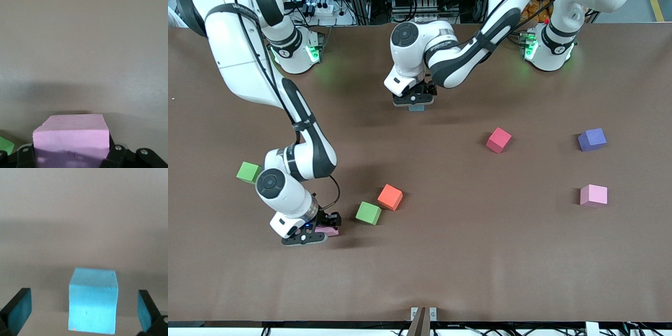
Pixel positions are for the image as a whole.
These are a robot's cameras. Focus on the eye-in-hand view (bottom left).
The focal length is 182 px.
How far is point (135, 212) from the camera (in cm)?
24.1
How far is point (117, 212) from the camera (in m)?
0.242
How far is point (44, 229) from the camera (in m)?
0.254
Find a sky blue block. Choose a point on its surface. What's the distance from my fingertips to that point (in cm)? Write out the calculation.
Where the fingertips would meet: at (84, 298), depth ≈ 16.4 cm
Sky blue block: at (93, 300), depth ≈ 20.9 cm
Forward = object depth - fingertip depth = 20.9 - 16.4 = 4.5 cm
Right of the fingertips ≈ 0.7 cm
Down from the fingertips ≈ 1.9 cm
Total distance = √(forward² + right² + down²) = √(4.5² + 0.7² + 1.9²) = 4.9 cm
